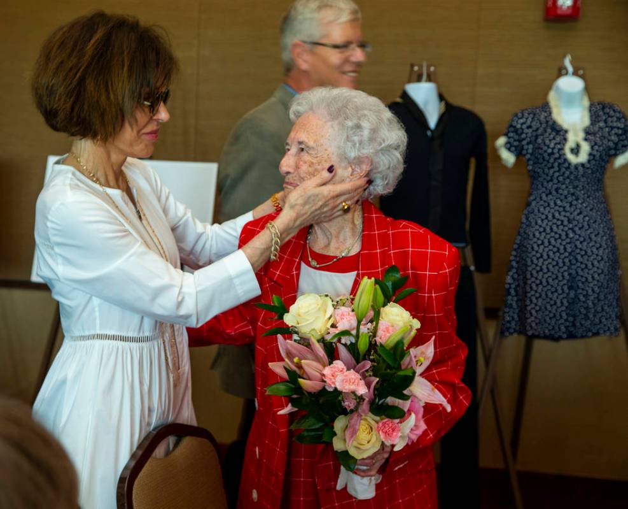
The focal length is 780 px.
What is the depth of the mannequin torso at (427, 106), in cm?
339.3
